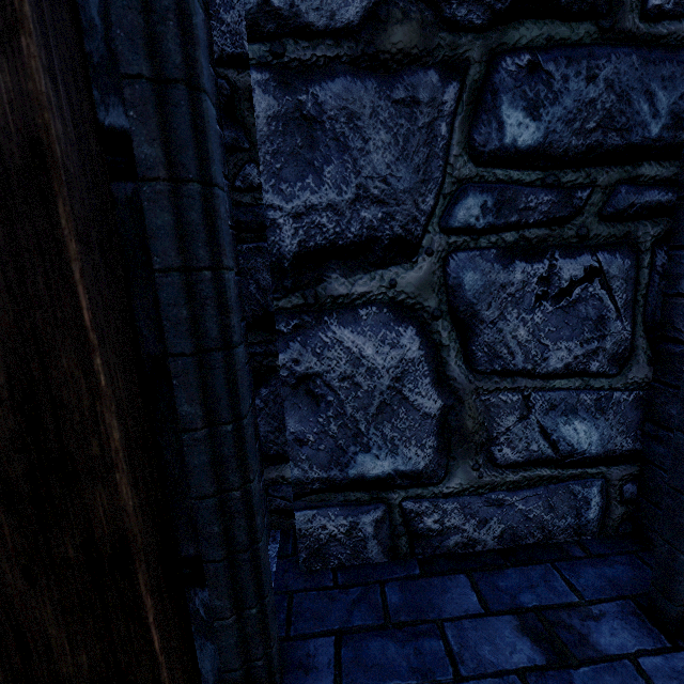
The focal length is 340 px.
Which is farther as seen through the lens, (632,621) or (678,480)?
(632,621)

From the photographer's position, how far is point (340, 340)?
1316mm

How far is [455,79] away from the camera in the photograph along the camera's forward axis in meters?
1.16

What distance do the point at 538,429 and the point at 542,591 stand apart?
627 millimetres

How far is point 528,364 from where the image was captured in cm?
140

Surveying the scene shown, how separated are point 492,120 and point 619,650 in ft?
6.07

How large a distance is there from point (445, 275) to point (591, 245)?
58 cm

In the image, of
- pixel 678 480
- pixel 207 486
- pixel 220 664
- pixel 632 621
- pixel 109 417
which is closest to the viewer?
pixel 109 417

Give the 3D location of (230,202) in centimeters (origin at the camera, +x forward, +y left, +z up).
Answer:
(139, 45, 57)

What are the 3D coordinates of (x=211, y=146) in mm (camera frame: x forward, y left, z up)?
(736, 282, 420)

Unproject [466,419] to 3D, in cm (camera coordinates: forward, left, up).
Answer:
(142, -52, -32)

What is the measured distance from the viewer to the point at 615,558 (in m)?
1.48

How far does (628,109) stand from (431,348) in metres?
1.10

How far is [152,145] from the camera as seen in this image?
68 centimetres

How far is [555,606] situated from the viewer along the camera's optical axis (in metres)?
1.29

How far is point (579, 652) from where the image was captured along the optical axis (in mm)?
1140

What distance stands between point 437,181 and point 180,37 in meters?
0.86

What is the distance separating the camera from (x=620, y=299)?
137cm

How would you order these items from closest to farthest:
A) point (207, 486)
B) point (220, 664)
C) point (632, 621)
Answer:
point (207, 486) < point (220, 664) < point (632, 621)

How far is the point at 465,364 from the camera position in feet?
4.51

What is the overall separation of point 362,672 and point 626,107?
2.15m
